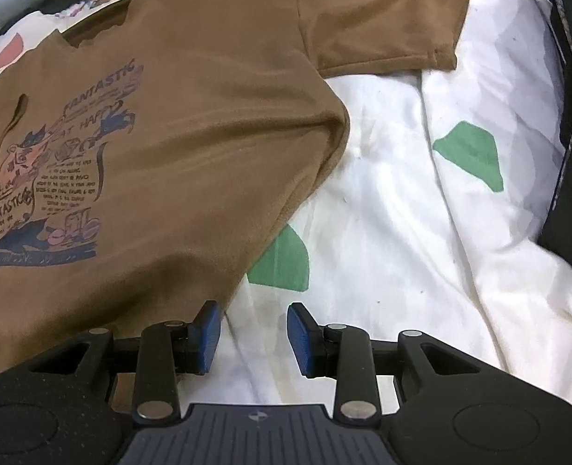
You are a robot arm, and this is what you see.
Operator: What's the range from the camera to the spot at pixel (x=174, y=436)? (Unit: millimeters)
Robot: 48 mm or so.
Operator: Which has the larger distance to the camera, the spot at pixel (x=340, y=262) or the spot at pixel (x=347, y=30)?
Robot: Farther: the spot at pixel (x=347, y=30)
Operator: I want to know how far the spot at pixel (x=456, y=133) is from the camera. (Unit: millimeters)
Robot: The camera is 198 mm from the spot at pixel (x=456, y=133).
Operator: The spot at pixel (x=224, y=281) or the spot at pixel (x=497, y=297), farther from camera?
Robot: The spot at pixel (x=224, y=281) is further away.
Operator: How distant is the spot at pixel (x=216, y=124) from the spot at pixel (x=456, y=133)? (Unit: millimeters)
Robot: It's about 164 mm.
Operator: What distance separates the spot at pixel (x=216, y=124) from the camera? (Unit: millimeters)
Robot: 236 mm.
Operator: Taking depth into account, what's the distance between the spot at pixel (x=340, y=262) and the spot at pixel (x=174, y=436)? (Unit: millimeters)
Robot: approx 151 mm
